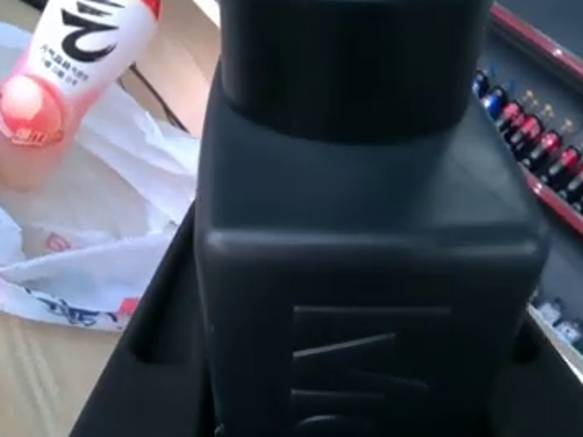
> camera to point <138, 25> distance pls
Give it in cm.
34.6 centimetres
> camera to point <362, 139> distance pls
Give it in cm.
6.6 centimetres
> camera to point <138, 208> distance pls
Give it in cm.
46.9 centimetres
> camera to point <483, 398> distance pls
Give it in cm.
6.9 centimetres
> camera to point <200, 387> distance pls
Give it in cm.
7.4 centimetres
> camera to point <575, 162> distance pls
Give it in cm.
206.3 centimetres
